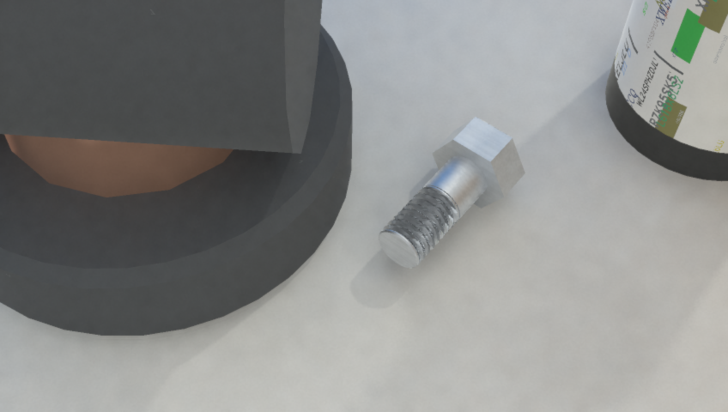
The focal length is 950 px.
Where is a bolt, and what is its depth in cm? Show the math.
Location: (458, 184)
Opposite edges: (387, 255), (507, 135)
Span in pixels = √((507 − 387)² + (255 − 135)²) = 170 px
Actual span ≈ 5.5 cm
Depth = focal length × actual span ÷ span in pixels = 950 × 5.5 ÷ 170 = 30.7 cm
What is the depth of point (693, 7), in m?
0.282
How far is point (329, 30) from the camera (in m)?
0.368
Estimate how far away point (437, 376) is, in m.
0.282
